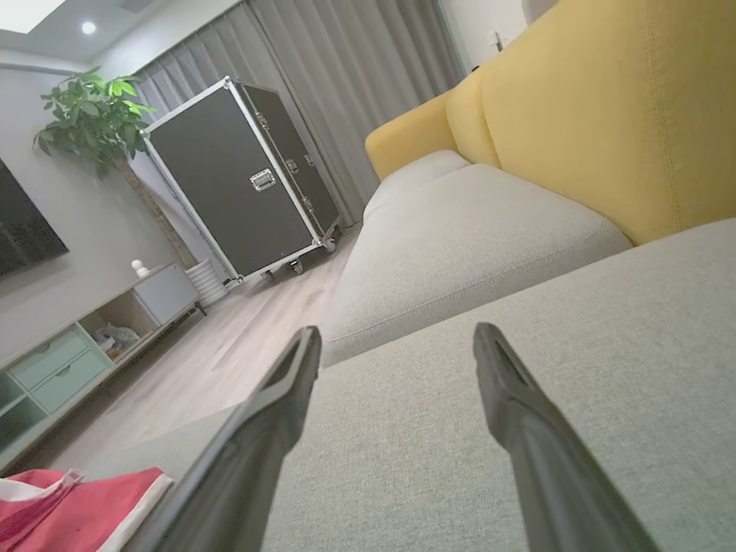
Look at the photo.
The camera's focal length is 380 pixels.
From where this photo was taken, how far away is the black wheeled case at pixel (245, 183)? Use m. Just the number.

2.630

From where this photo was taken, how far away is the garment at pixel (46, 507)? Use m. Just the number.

0.344

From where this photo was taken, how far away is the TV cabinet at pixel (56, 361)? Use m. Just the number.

1.950

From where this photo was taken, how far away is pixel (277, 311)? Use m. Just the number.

2.243

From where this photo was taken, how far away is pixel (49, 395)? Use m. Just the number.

1.851

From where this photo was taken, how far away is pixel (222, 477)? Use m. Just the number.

0.067

